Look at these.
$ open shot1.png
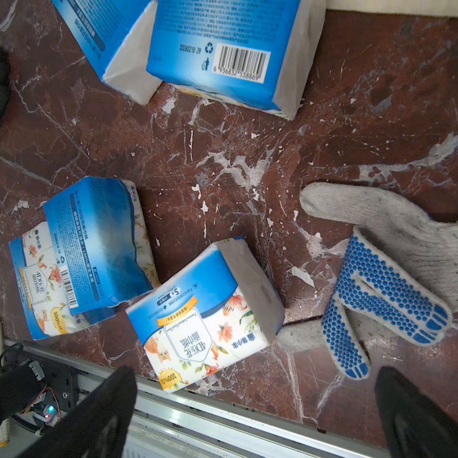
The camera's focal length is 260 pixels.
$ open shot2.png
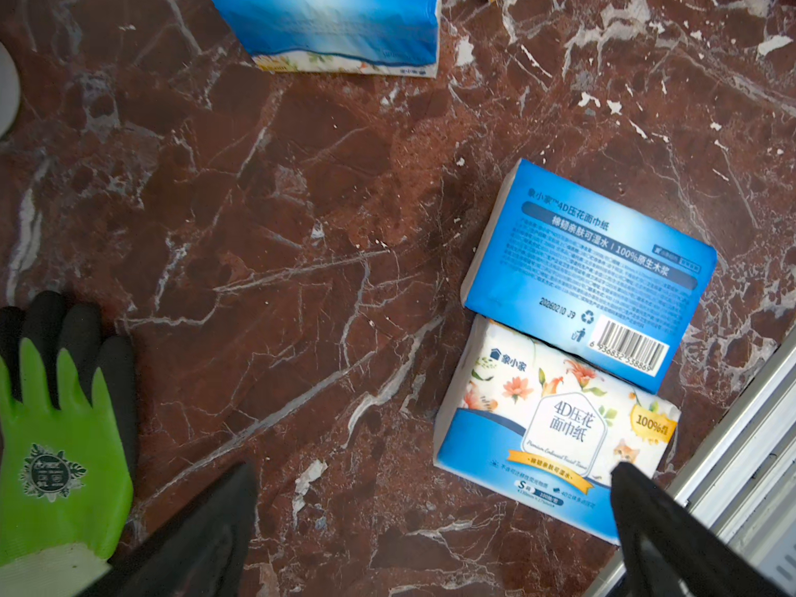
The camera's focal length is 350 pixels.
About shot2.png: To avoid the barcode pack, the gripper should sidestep left.
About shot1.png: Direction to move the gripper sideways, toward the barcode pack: left.
